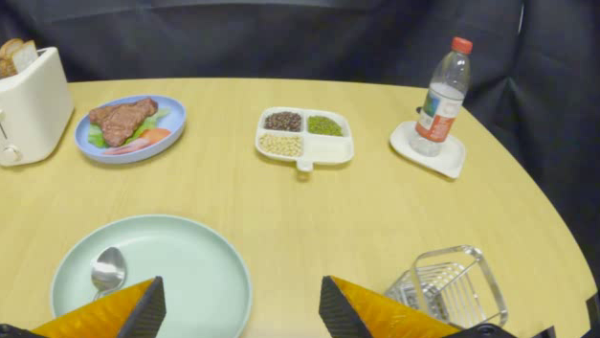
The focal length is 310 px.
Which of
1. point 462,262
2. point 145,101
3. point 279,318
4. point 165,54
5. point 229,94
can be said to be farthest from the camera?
point 165,54

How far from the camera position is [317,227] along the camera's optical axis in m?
0.37

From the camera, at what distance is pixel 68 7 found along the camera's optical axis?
0.55 metres

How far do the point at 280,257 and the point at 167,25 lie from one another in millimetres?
744

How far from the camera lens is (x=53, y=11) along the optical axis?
54.0 centimetres

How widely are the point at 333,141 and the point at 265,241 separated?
9.10 inches

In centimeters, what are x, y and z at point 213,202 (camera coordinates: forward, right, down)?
(38.9, -11.1, 5.1)

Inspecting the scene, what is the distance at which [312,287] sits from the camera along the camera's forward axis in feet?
1.00

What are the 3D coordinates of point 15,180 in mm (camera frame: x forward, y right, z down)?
(338, -452, 31)

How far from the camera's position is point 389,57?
873 millimetres

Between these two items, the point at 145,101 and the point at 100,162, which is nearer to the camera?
the point at 100,162

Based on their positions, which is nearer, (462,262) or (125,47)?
(462,262)

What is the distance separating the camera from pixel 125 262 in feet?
0.92

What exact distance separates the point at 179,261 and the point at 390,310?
0.25 meters

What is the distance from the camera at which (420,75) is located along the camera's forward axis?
3.010 ft

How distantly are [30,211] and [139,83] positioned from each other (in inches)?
19.26

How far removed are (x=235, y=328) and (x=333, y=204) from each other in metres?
0.23

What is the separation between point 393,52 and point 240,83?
1.637 feet

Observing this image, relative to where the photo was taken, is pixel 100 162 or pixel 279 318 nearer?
pixel 279 318

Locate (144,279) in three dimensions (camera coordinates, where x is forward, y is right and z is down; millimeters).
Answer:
(271, -155, 135)

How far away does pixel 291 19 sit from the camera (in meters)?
0.76

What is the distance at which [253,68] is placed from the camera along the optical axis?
836 millimetres

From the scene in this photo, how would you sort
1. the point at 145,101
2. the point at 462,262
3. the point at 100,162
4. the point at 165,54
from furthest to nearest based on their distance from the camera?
the point at 165,54 > the point at 145,101 > the point at 100,162 > the point at 462,262
